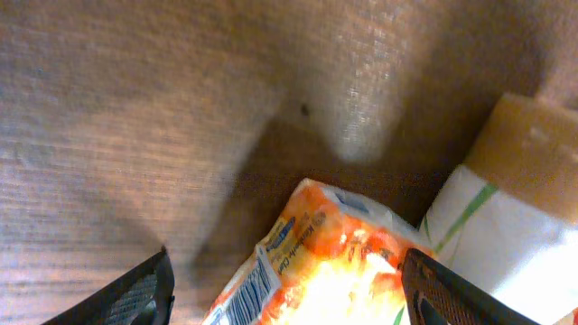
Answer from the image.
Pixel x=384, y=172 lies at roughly 4.2 inches from the camera.
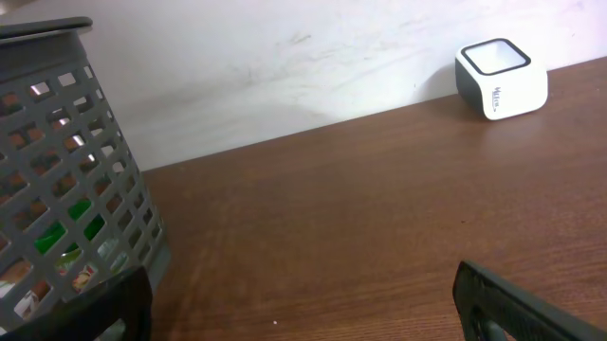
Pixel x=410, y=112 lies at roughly 22.4 inches from the camera.
